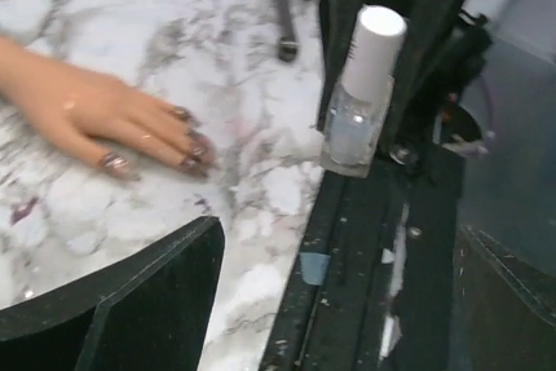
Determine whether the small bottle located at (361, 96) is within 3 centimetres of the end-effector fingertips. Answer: no
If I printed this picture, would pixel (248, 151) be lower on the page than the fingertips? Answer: No.
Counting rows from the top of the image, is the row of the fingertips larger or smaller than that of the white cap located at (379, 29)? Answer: The row number is larger for the fingertips.
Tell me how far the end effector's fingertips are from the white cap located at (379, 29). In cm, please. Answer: That's about 6.8 centimetres.
